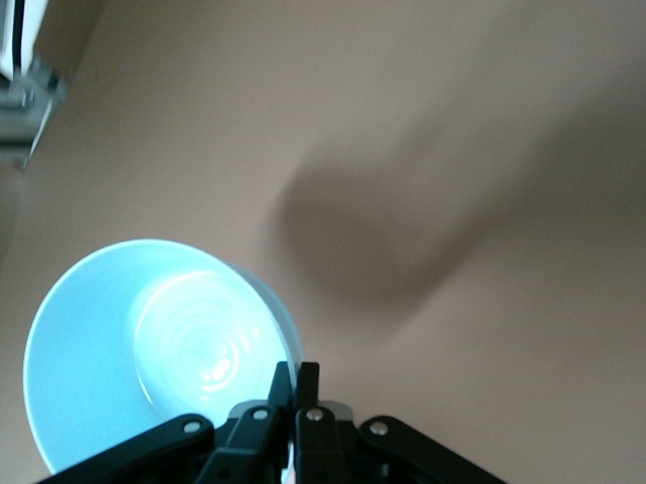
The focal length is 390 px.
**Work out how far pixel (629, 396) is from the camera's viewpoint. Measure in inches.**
9.6 in

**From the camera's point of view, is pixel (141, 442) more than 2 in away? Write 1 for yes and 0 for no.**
1

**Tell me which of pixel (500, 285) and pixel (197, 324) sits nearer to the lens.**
Pixel (197, 324)

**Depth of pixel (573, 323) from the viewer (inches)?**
9.6 in

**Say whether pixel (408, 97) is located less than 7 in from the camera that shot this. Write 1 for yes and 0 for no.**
0

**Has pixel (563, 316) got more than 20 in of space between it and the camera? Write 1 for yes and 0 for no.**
0

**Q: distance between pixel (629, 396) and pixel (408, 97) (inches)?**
9.2 in

